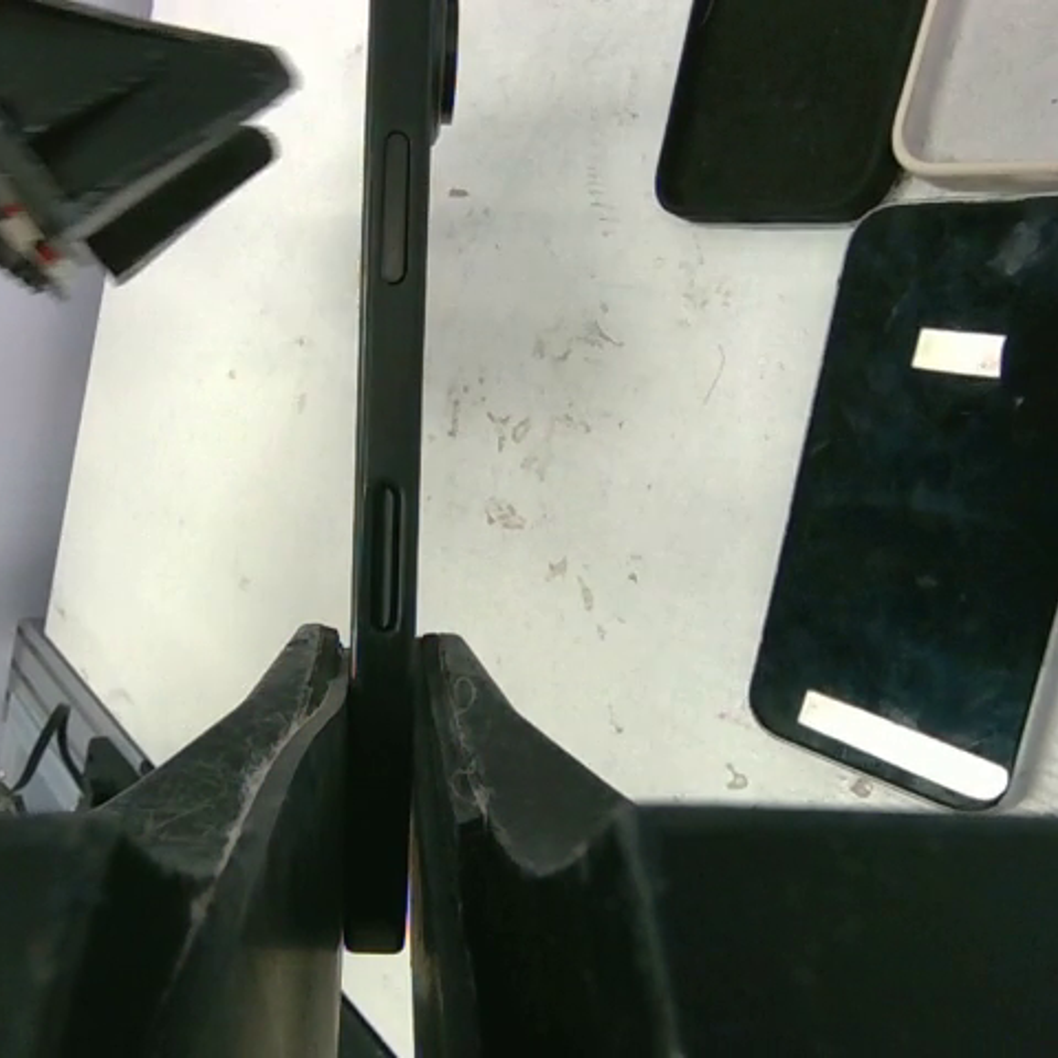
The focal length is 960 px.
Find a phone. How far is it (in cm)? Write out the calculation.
Location: (986, 307)
Opposite edges: (866, 773), (1012, 200)
Apparent span = sqrt((1012 - 866)^2 + (773 - 200)^2) = 591 px
True span: about 14.6 cm
Depth = focal length * true span / apparent span = 960 * 14.6 / 591 = 23.7 cm
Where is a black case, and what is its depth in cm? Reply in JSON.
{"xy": [792, 67], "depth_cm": 27.8}
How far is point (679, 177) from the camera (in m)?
0.306
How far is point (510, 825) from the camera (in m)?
0.073
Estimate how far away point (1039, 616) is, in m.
0.217
